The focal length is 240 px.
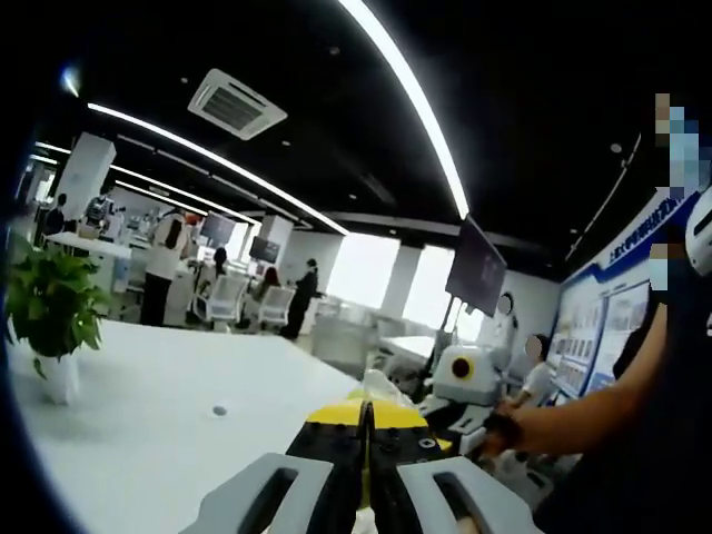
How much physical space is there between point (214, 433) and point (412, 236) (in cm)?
481.3

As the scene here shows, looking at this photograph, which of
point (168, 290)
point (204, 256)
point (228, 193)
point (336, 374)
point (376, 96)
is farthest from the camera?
point (228, 193)

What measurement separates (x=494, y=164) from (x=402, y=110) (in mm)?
1071

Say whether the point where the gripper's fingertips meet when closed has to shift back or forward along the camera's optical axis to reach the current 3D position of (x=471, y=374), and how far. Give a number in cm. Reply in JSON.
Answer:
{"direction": "forward", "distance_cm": 10.5}

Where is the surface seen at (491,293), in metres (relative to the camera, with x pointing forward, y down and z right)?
(1.179, 0.028, 0.685)

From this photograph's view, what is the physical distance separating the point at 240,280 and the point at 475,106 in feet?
9.62

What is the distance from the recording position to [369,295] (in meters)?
5.13

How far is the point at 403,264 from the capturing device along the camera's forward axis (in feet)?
16.33

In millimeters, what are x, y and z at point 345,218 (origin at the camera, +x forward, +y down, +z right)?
(4730, -1441, -458)

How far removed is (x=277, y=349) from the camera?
1.08m

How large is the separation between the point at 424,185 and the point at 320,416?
3.23m

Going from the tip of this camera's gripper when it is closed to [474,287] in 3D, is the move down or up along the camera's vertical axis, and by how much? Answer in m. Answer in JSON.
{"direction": "up", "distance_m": 0.053}

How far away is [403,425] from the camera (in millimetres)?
80

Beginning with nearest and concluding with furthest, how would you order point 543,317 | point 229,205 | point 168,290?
point 168,290
point 543,317
point 229,205

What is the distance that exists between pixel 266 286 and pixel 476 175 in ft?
10.11

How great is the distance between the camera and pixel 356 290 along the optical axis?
5295 millimetres

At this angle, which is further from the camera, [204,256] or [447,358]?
[204,256]

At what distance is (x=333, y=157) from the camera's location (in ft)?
8.85

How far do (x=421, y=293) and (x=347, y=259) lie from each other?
6.405 ft

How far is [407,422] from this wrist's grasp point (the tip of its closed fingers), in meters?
0.05

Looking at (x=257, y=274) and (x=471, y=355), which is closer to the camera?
(x=471, y=355)

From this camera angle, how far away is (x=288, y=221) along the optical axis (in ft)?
17.76

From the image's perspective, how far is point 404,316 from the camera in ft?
15.45

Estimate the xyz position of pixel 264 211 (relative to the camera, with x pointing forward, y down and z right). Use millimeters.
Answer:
(5463, -1974, -2678)

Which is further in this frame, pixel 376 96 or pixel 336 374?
pixel 376 96

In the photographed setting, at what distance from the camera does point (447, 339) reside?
1.14m

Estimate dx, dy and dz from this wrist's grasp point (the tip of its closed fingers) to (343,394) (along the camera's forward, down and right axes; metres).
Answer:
(0.727, 0.364, -0.092)
